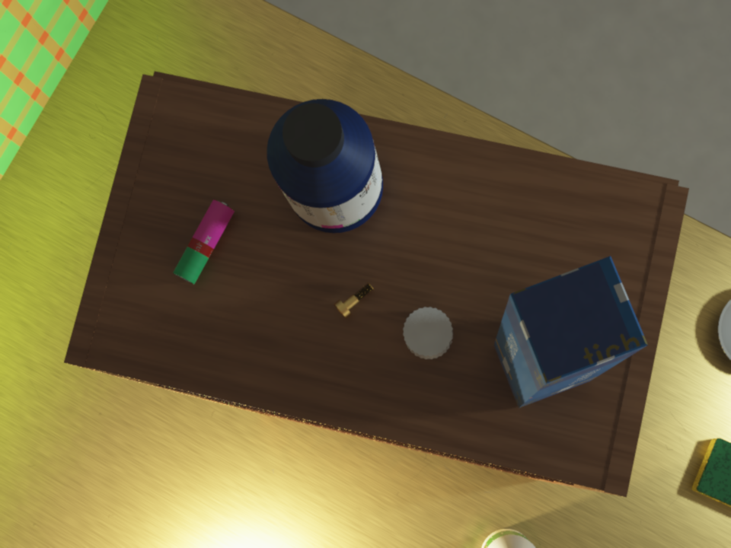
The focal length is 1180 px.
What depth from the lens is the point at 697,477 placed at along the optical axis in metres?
1.337

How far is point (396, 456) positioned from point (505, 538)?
0.205 meters

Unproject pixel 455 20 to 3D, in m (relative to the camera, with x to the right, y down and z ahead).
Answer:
(0.173, -0.484, 2.257)

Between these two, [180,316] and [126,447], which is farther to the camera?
[126,447]

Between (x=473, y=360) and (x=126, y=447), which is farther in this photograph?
(x=126, y=447)

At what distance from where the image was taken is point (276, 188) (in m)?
0.708

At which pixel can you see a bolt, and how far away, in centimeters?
(352,301), 68.5 centimeters

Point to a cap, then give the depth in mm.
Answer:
[428,332], 668 mm

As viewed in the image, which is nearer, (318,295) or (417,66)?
(318,295)

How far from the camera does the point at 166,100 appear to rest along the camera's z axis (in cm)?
72.3

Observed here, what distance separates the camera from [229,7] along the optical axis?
148.3cm

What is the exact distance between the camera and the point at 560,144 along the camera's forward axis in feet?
7.227

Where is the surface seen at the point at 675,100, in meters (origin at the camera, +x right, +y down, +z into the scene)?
(0.577, -0.325, 2.200)

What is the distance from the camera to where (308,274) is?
0.699 m

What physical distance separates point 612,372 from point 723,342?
709 mm

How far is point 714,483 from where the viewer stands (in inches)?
51.74

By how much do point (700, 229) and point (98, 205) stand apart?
72.8 centimetres

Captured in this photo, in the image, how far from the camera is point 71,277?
144.3 centimetres

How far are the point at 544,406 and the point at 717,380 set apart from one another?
75.5 centimetres
